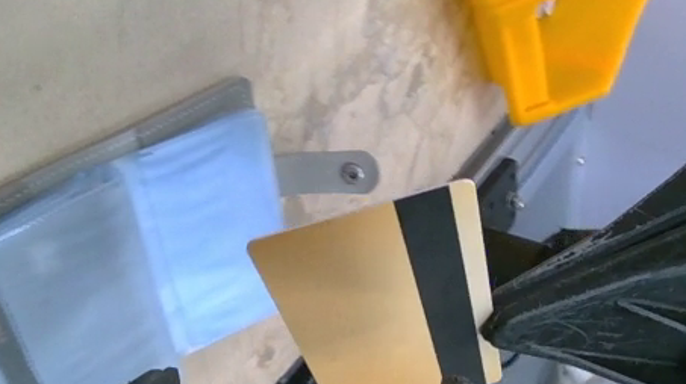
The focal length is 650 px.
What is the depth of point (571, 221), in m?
0.76
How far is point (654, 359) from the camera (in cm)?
19.5
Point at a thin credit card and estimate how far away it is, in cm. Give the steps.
Pixel: (373, 274)
Edge pixels: (292, 335), (487, 278)
Apparent size = √((487 - 292)² + (335 - 278)²) = 203 px
True size ≈ 5.2 cm
Depth = focal length × true size / apparent size = 650 × 5.2 / 203 = 16.7 cm
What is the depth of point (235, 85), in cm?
26.1
